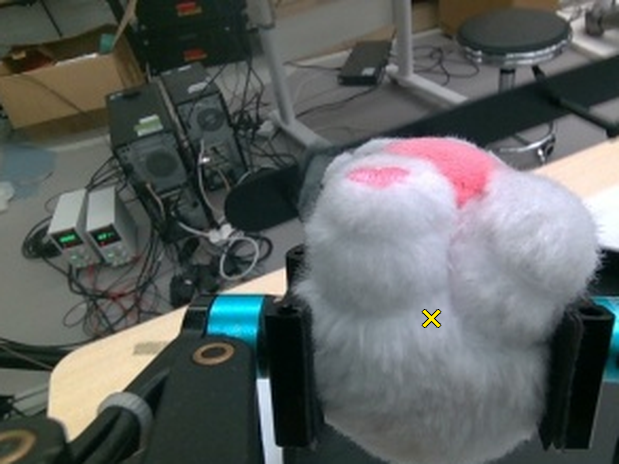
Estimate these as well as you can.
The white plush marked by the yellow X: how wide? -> About 4.5 cm across.
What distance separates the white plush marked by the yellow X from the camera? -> Depth: 7.5 cm.
